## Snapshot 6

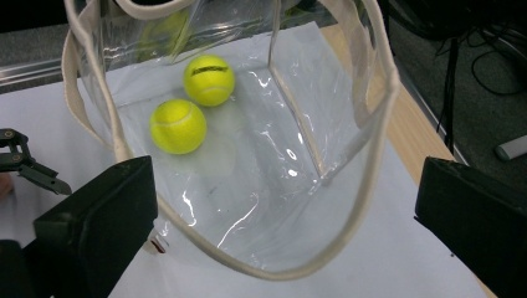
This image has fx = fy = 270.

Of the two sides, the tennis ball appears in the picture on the left.
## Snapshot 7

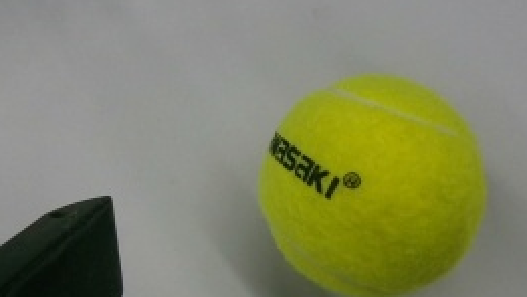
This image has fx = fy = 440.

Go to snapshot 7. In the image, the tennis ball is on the right.
